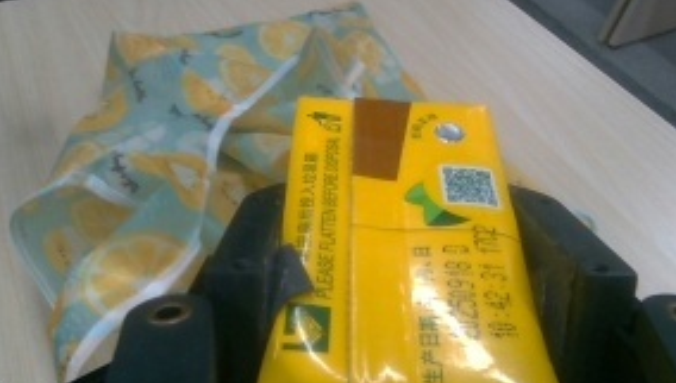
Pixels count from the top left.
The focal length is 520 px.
### Length of the straight line joining the carton at (391, 177) and pixel (674, 222)? [inches]
14.1

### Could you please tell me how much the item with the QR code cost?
Sorry, I can't tell its price from the photo.

### Which one is less deep in the scene, the carton at (391, 177) or pixel (255, 39)?
carton at (391, 177)

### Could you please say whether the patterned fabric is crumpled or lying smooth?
It's crumpled.

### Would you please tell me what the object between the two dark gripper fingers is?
A yellow drink carton.

### Please report the distance between the lens and pixel (465, 270). [inches]
3.2

